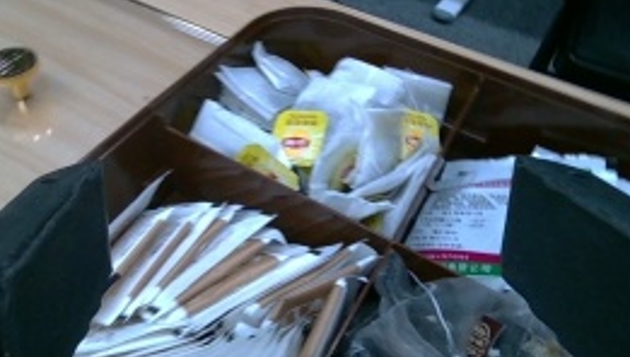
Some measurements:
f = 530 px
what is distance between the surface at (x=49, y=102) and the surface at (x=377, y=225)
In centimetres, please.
22.6 cm.

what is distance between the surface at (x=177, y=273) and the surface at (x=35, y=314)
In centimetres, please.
15.4 cm.

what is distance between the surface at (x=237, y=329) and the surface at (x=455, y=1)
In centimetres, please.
167.5 cm.

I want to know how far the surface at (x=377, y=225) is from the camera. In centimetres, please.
24.2 cm.

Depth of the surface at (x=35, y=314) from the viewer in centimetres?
6.5 cm.

